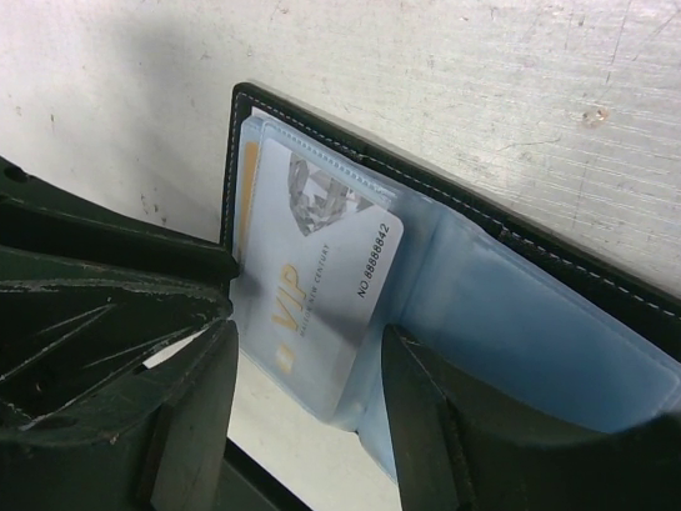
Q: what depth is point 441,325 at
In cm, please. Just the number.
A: 13.4
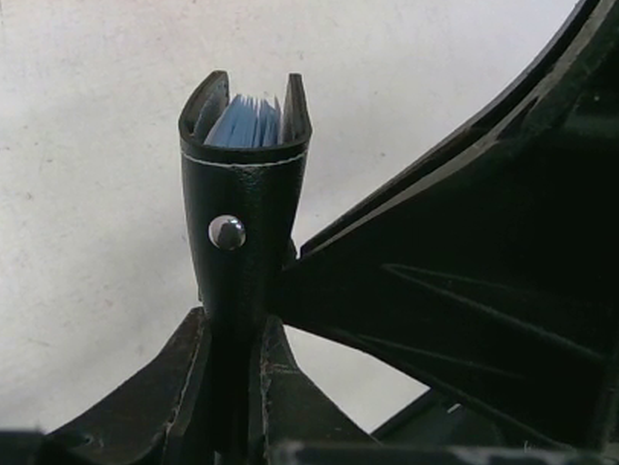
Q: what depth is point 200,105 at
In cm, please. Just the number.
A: 12.7
